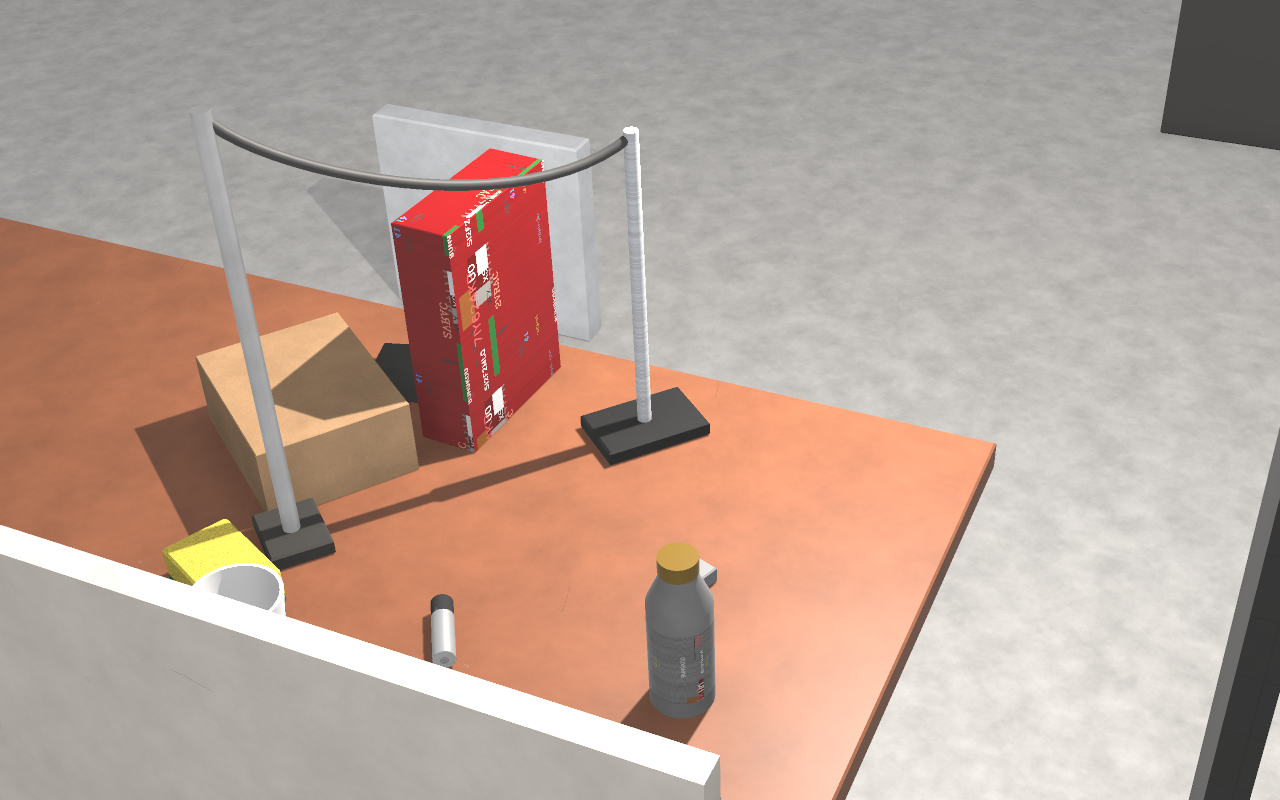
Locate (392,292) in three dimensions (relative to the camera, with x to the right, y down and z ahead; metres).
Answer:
(-0.515, -0.224, 3.268)

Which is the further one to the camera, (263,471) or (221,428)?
(221,428)

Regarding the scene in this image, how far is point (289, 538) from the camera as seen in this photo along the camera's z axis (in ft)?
4.319

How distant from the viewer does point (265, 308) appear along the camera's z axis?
1.645m

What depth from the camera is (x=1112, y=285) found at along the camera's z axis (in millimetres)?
3177

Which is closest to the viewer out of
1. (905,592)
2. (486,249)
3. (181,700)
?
(181,700)

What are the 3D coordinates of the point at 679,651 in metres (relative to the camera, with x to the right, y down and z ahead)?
(0.028, 0.178, 1.115)

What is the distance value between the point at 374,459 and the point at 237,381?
147mm

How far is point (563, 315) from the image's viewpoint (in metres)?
3.073

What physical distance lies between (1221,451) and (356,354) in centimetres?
181.3

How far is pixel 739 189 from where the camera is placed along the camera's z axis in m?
3.573

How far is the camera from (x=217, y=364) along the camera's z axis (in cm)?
143.0

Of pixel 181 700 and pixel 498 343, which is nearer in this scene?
pixel 181 700

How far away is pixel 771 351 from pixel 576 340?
1.260ft

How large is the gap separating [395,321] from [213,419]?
230 millimetres

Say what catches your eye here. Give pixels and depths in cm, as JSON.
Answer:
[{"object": "battery", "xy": [443, 631], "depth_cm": 121.3}, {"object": "bottle", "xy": [680, 634], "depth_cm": 110.5}]

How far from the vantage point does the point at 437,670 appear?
2.662 ft

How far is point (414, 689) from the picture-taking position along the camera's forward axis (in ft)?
2.628
